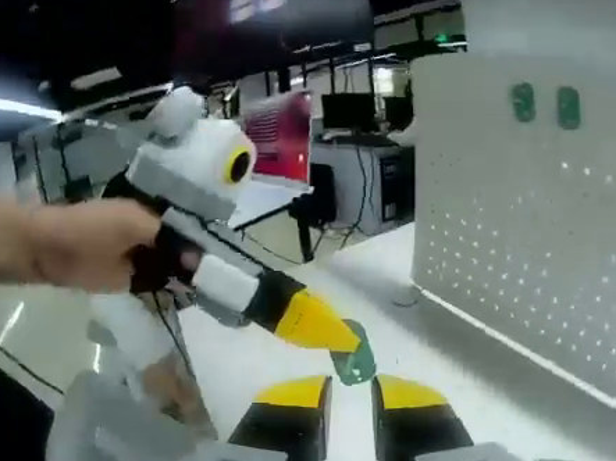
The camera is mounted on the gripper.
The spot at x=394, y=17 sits 3197 mm from the camera.
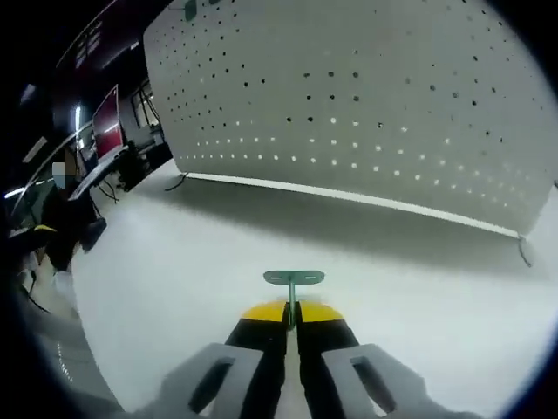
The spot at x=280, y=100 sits 181 mm from the camera.
